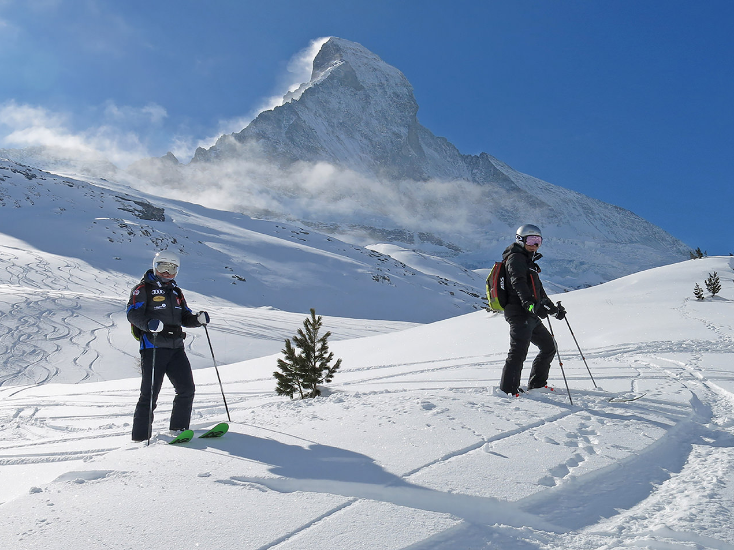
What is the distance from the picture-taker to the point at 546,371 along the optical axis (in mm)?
5912

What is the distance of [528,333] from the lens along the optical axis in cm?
556

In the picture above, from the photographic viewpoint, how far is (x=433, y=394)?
5.57 metres

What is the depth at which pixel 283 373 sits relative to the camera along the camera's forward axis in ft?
26.3

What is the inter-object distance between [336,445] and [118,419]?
181 inches

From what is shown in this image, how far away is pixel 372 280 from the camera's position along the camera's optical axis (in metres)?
59.2

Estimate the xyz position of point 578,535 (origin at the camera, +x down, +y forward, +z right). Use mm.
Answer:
(1292, 2483, 1042)

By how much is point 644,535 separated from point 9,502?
357 centimetres

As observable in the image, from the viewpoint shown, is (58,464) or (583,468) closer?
(583,468)

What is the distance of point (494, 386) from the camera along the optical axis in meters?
6.08

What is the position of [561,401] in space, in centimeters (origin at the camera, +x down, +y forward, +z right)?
(131, 516, 200)

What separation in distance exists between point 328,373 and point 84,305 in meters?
23.0

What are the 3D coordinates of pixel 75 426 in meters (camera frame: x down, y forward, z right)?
(2.18, 6.64, -4.18)

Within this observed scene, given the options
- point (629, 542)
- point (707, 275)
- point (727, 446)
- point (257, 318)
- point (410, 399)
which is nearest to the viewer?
point (629, 542)

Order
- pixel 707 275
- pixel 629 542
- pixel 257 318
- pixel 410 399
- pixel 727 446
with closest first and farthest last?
pixel 629 542 < pixel 727 446 < pixel 410 399 < pixel 707 275 < pixel 257 318

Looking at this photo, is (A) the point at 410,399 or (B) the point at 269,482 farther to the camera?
(A) the point at 410,399

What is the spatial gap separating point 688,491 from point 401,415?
223cm

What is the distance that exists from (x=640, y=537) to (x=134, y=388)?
10.4m

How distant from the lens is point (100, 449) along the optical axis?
4763 mm

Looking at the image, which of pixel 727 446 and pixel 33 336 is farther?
pixel 33 336

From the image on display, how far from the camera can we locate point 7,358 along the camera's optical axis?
17888 millimetres

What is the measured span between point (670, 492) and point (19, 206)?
82.1 metres

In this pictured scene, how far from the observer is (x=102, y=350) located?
19162mm
